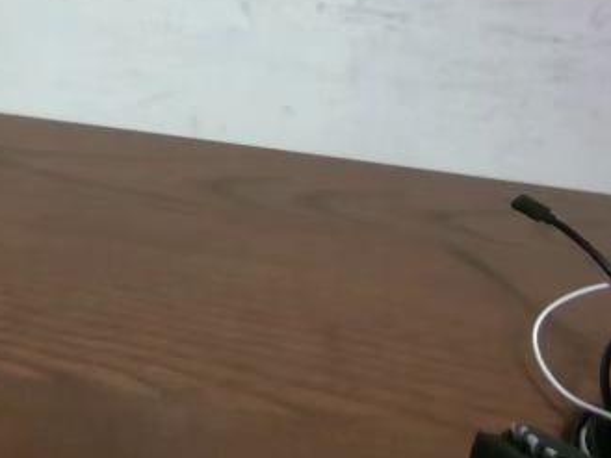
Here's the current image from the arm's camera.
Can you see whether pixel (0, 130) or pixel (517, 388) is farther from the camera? Pixel (0, 130)
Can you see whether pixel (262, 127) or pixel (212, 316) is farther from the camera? Pixel (262, 127)
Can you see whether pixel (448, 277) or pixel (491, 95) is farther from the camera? Pixel (491, 95)
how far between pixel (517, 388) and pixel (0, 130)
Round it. 49 centimetres
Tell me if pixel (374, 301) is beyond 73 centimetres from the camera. No
